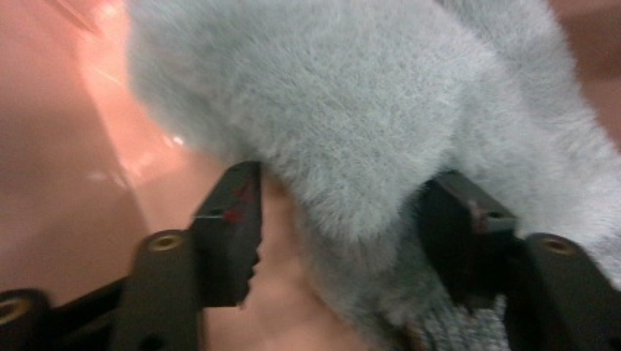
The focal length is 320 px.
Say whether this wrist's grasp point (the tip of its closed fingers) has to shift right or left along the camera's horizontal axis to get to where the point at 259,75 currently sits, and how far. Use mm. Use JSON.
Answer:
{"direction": "left", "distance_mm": 23}

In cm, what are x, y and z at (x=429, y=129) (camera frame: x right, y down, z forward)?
(3.4, -1.3, 8.9)

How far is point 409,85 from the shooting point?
8.9 cm

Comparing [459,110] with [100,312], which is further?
[459,110]

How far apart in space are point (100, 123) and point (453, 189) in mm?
145

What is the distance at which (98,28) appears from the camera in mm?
144

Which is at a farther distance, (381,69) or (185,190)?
(185,190)

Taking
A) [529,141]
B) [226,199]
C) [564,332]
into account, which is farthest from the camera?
[529,141]

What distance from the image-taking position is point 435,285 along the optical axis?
9.0 cm

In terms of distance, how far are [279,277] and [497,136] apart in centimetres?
8.8

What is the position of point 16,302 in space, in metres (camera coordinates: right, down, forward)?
(-0.051, 0.022, 0.055)

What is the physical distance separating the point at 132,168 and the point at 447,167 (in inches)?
4.93

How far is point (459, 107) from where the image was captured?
0.302ft

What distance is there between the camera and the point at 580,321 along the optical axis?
49 mm

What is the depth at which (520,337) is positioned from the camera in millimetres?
63

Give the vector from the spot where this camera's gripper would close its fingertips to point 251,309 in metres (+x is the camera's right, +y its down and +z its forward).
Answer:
(-0.034, 0.047, 0.015)

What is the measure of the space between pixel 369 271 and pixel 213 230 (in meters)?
0.05

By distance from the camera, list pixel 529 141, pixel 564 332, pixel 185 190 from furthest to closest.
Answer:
pixel 185 190 → pixel 529 141 → pixel 564 332

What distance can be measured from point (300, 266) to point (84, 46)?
0.452 feet

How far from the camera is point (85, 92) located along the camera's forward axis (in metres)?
0.14

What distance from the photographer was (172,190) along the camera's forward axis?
131mm

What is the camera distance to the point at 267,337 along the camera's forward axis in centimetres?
12.7

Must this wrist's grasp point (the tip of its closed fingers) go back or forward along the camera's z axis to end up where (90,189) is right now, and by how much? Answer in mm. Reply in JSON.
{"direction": "forward", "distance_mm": 20}

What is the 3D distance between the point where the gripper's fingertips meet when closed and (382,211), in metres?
0.03

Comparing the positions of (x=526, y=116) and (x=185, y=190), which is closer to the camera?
(x=526, y=116)

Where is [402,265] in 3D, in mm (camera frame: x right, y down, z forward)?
(27, 26, 93)

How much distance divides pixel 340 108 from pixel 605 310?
0.07 m
